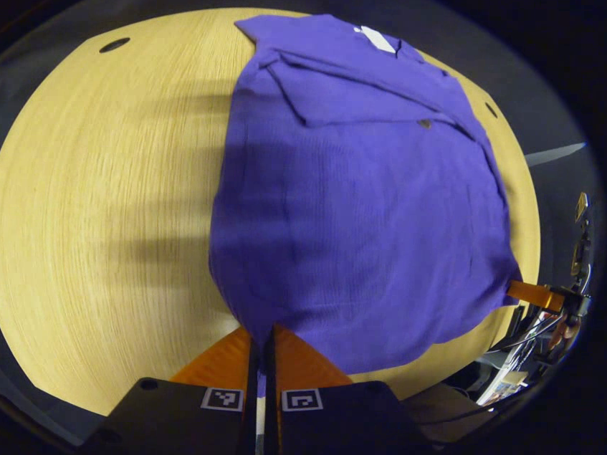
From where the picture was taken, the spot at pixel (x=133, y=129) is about 14.0 cm away.
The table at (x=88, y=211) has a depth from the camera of 12.7 cm.
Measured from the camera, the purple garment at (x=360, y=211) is 15.8 cm away.
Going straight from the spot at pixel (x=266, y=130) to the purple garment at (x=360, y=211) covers 9.1 cm.
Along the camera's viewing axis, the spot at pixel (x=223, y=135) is 16.0 cm out.
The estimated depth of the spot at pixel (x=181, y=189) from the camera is 15.0 cm.
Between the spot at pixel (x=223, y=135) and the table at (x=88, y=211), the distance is 13.6 cm.
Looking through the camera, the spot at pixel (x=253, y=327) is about 11.9 cm away.
